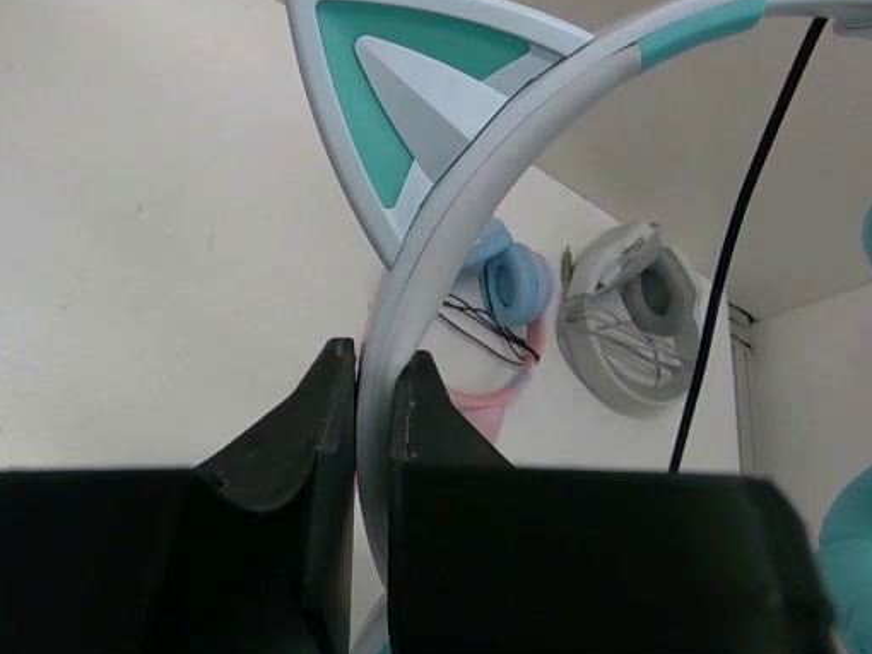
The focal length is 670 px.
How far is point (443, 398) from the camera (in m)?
0.108
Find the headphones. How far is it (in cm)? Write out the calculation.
Position in the image: (635, 363)
Opposite edges: (628, 223), (628, 413)
Size in pixels = 413 − 223 = 190 px
Real size ≈ 22.1 cm
Depth = focal length × real size ÷ size in pixels = 670 × 22.1 ÷ 190 = 77.9 cm
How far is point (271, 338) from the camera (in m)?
0.587
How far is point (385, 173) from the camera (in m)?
0.121
